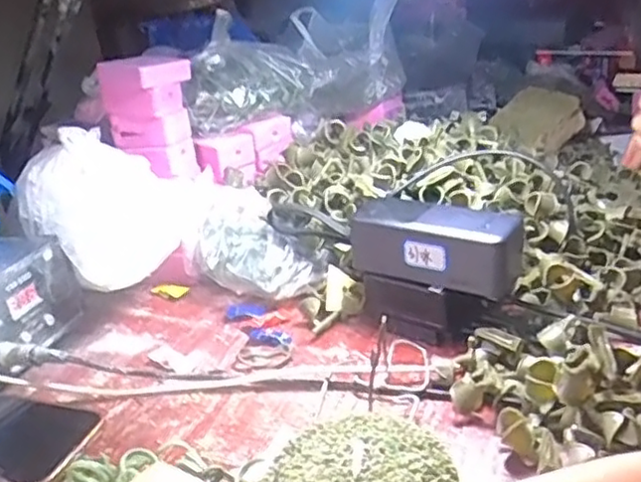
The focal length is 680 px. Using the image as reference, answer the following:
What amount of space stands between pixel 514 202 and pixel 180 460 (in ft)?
1.193

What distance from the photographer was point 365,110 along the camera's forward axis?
0.876 meters

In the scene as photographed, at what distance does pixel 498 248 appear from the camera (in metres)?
0.488

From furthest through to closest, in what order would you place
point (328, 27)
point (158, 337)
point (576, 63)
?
1. point (576, 63)
2. point (328, 27)
3. point (158, 337)

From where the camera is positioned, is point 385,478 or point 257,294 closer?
point 385,478

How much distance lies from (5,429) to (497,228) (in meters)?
0.399

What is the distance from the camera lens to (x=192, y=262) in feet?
2.128

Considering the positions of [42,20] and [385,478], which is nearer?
[385,478]

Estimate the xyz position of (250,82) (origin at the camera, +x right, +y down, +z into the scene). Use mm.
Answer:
(-76, -172, 736)

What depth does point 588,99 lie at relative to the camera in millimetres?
1050

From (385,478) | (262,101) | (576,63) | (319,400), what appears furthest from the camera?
(576,63)

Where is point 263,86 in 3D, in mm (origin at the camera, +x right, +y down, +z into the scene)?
(-61, -167, 734)

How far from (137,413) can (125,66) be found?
341 millimetres

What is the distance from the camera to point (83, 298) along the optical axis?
2.006ft

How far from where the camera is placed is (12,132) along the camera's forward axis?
34.42 inches

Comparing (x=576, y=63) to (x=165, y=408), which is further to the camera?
(x=576, y=63)

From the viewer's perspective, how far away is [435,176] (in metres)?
0.618

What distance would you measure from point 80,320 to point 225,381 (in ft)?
0.561

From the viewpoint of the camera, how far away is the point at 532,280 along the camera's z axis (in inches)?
21.81

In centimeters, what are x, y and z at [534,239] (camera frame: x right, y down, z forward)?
(18.7, -0.2, 59.0)

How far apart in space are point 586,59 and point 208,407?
870 millimetres

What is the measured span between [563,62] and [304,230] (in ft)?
2.218

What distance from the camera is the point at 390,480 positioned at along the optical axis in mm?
350
